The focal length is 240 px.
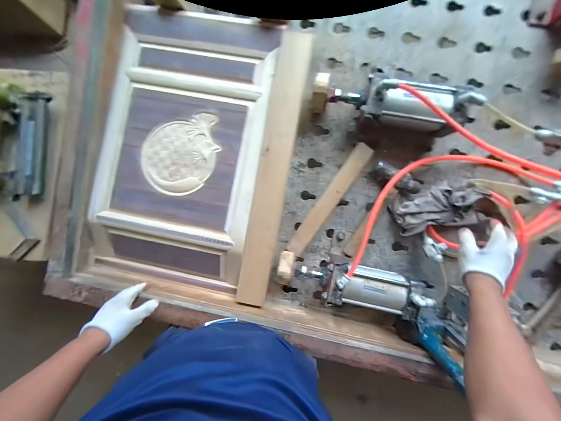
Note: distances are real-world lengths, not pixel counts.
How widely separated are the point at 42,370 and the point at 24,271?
1.281m

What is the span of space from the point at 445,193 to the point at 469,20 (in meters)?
0.433

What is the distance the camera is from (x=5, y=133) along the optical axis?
601mm

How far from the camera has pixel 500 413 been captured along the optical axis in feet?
0.973

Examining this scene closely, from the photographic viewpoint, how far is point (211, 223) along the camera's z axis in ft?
1.992

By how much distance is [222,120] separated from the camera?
0.608 m

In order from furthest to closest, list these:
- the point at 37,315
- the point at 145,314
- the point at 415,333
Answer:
the point at 37,315 → the point at 415,333 → the point at 145,314

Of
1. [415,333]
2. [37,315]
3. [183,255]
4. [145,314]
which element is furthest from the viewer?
[37,315]

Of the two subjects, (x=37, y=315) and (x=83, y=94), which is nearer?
(x=83, y=94)

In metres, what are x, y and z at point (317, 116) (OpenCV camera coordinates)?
(0.098, -0.247, 0.635)

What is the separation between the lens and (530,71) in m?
0.583

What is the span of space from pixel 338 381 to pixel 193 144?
136.4 centimetres

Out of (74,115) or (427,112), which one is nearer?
(427,112)

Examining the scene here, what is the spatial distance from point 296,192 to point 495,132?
509 mm

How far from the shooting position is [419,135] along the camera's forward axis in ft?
1.987

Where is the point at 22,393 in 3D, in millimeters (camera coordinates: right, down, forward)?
(-326, 232, 306)

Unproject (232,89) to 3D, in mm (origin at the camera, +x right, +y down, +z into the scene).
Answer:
(-120, -306, 611)

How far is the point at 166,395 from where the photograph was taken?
220mm

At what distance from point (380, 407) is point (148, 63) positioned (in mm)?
1753

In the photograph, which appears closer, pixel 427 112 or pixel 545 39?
pixel 427 112

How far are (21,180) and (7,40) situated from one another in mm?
1254

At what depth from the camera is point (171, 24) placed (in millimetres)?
620

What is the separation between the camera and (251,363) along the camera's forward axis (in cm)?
29.9
